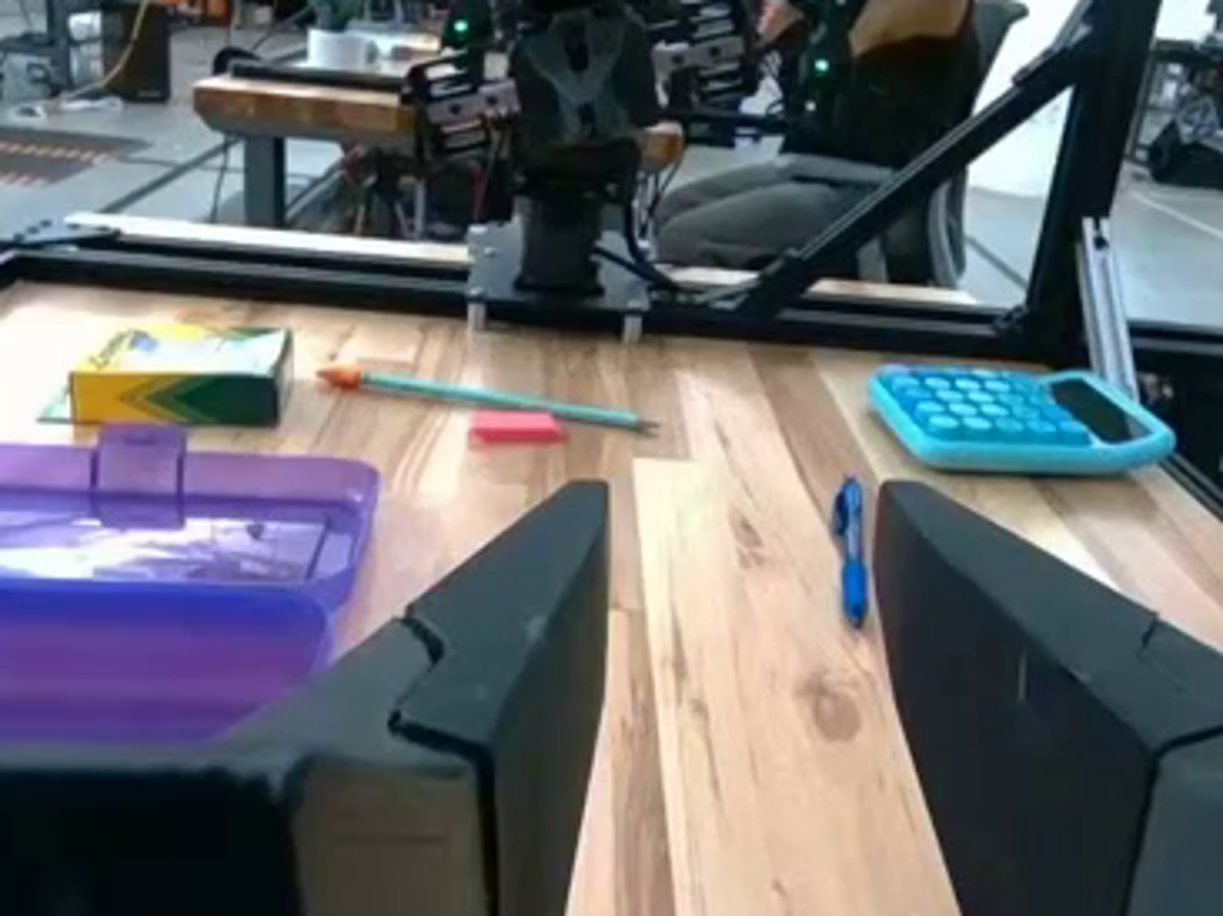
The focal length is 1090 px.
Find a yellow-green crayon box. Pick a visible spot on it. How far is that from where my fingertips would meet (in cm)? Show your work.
Where the fingertips would meet: pixel (762, 535), depth ≈ 11.0 cm
Yellow-green crayon box: pixel (175, 372), depth ≈ 55.2 cm
Forward = object depth - fingertip depth = 55.2 - 11.0 = 44.2 cm
Right of the fingertips ≈ -25.9 cm
Down from the fingertips ≈ -0.6 cm
Distance = √(forward² + right² + down²) = √(44.2² + (-25.9)² + (-0.6)²) = 51.2 cm
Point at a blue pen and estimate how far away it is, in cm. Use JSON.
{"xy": [850, 489], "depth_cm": 56.2}
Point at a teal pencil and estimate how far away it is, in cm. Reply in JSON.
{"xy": [339, 372], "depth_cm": 63.9}
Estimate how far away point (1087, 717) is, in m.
0.065
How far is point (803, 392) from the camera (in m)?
0.702
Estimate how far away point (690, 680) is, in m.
0.413
